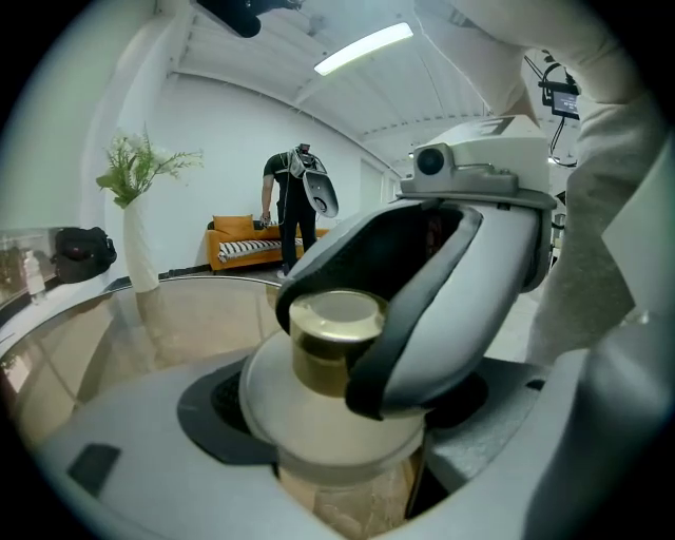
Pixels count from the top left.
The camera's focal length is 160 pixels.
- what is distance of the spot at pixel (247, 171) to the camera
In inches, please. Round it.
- Approximately 74 inches.
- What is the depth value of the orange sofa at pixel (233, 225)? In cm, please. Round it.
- Approximately 179 centimeters.
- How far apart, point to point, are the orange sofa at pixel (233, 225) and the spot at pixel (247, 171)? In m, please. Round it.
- Approximately 0.86 meters.
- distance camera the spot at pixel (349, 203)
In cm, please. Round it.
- Approximately 374 centimeters.
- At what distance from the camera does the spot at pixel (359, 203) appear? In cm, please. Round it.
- Approximately 406 centimeters.
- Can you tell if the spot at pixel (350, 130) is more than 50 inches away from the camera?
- Yes.
